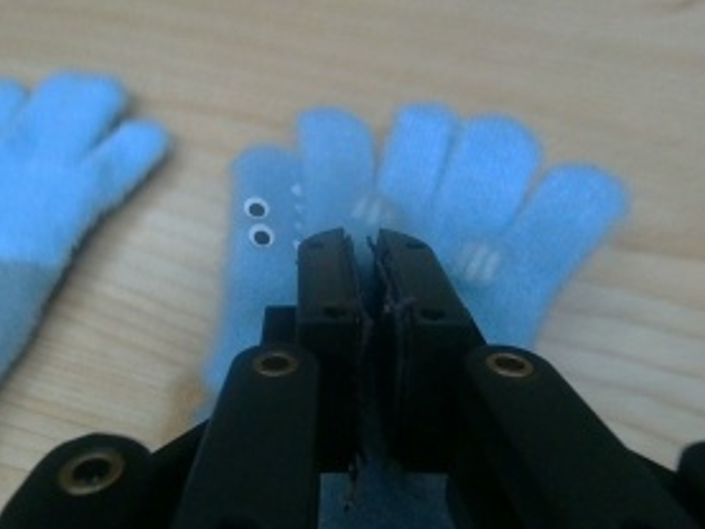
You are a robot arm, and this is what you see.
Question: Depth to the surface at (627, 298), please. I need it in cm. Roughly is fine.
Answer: 15

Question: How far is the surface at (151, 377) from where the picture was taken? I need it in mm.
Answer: 137

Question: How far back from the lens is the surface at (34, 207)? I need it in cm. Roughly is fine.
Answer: 15

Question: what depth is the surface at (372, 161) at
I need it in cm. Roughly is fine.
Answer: 17

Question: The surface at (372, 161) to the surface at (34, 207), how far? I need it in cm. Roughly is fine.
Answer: 10

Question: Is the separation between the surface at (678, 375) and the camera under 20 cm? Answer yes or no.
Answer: yes

